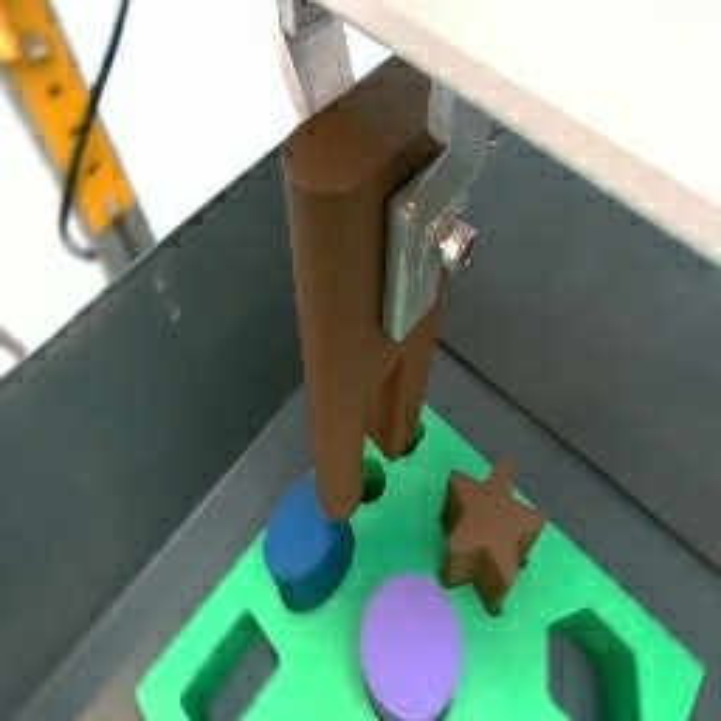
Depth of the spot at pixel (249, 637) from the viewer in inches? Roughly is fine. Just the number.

11

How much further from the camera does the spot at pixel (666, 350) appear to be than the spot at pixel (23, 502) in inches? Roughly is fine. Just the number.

2

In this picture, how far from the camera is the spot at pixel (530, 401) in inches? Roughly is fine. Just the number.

14

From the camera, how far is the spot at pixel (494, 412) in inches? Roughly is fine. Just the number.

15

